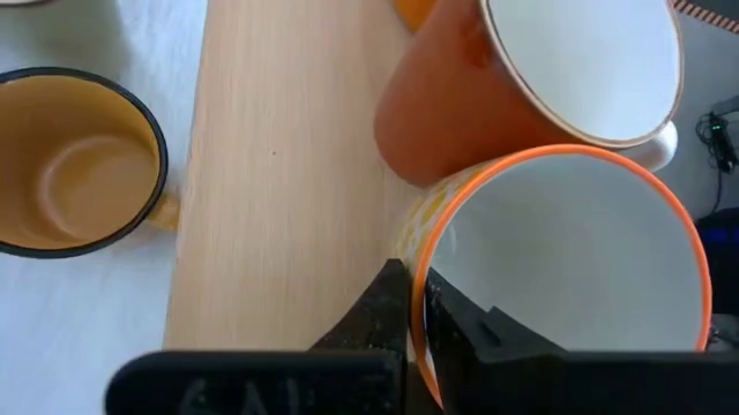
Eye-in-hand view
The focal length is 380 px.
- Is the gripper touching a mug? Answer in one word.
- Yes
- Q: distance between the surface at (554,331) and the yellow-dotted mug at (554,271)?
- 0.023 meters
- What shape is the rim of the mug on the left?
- The rim of the mug on the left is round.
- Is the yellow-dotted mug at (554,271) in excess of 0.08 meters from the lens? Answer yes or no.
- yes
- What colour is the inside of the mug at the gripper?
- The inside of the mug at the gripper is white.
